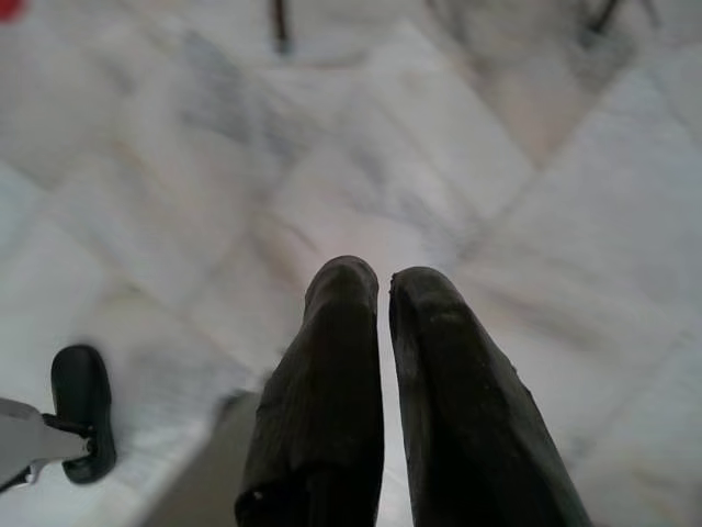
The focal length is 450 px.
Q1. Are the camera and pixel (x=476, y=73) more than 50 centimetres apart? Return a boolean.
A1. True

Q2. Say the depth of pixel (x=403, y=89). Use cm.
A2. 66.9

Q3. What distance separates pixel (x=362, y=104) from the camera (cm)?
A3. 66.8

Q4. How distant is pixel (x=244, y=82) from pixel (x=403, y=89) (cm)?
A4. 23.9

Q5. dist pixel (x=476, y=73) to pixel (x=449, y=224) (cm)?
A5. 23.5

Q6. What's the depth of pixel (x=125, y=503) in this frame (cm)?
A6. 64.8

